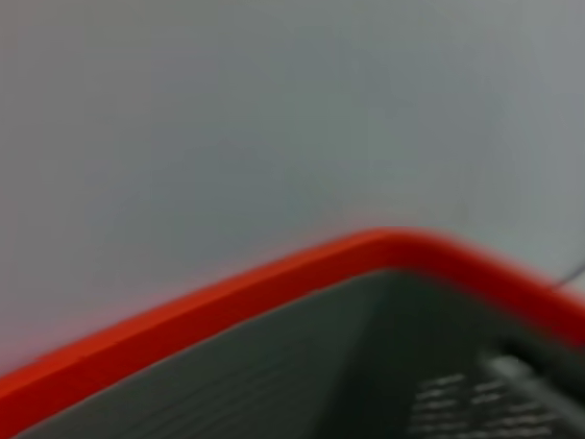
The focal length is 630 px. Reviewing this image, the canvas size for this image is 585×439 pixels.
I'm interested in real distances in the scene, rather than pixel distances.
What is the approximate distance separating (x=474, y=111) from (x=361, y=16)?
13.4 cm

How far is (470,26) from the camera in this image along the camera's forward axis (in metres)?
0.340

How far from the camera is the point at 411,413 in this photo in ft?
1.316

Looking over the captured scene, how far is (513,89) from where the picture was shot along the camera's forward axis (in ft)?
1.331

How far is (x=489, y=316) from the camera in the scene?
345mm

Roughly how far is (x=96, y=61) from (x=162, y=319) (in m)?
0.111

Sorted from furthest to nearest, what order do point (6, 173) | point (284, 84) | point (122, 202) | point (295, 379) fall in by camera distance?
point (295, 379) > point (284, 84) > point (122, 202) > point (6, 173)

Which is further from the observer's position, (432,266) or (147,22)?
(432,266)

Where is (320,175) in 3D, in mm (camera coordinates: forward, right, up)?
(304, 13, 21)

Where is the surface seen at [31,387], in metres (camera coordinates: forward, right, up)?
(0.229, -0.094, -0.060)

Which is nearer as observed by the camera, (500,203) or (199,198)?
(199,198)

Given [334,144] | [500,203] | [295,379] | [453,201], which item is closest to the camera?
[334,144]

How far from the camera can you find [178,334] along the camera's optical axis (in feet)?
0.883

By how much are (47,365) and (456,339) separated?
0.223m

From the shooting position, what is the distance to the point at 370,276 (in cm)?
35.2

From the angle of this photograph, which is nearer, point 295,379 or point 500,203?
point 295,379

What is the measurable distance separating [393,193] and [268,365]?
4.61 inches

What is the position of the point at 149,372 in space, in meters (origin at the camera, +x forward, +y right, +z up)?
(0.266, -0.060, -0.064)

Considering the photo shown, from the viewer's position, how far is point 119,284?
0.808 feet

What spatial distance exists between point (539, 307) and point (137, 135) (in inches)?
8.67

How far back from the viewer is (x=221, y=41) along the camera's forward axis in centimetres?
23.0

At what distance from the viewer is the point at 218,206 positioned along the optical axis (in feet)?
0.871

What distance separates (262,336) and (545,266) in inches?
15.36
